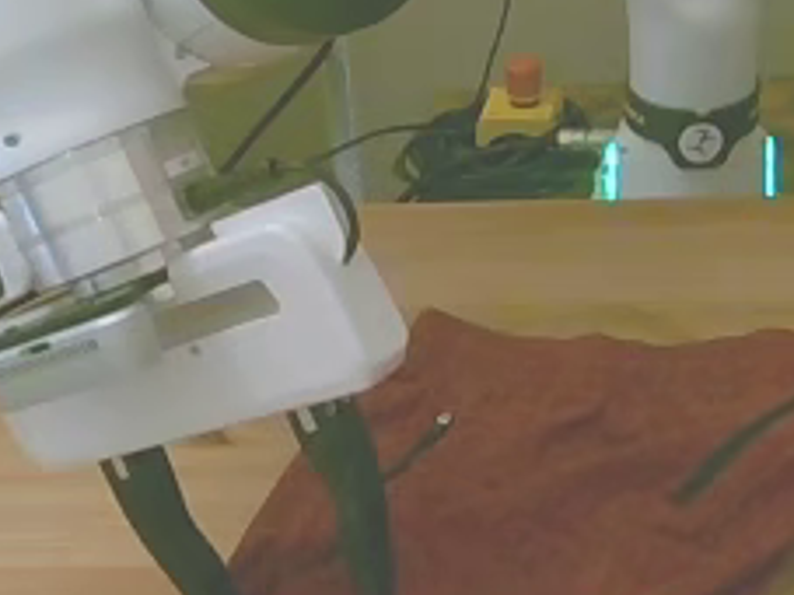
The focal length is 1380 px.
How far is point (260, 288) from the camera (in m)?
0.533
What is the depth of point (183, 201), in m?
0.544
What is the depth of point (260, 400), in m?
0.550
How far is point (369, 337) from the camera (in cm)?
53.1
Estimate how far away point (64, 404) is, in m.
0.601
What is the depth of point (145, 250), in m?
0.548
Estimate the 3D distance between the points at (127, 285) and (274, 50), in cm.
11.0
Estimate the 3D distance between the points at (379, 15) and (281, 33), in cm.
3.7
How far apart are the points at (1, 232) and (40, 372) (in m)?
0.078
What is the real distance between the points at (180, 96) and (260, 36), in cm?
5.2
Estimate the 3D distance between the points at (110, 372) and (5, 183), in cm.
9.4
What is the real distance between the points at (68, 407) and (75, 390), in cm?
1.1
